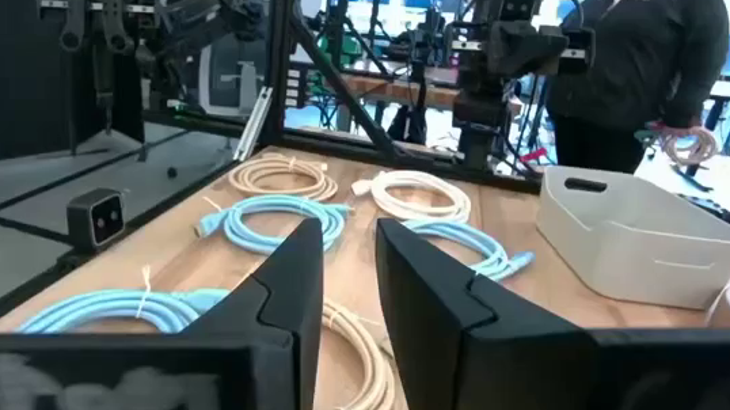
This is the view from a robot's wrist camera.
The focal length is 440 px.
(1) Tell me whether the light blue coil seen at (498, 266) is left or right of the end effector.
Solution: Right
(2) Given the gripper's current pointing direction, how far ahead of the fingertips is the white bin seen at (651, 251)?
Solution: 26.5 centimeters
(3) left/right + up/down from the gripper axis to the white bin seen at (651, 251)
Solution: Right: 30.7 centimeters; down: 16.3 centimeters
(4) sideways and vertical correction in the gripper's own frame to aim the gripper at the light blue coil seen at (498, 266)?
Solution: Right: 17.6 centimeters; down: 19.6 centimeters
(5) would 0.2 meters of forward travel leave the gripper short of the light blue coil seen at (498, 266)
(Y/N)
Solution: Y
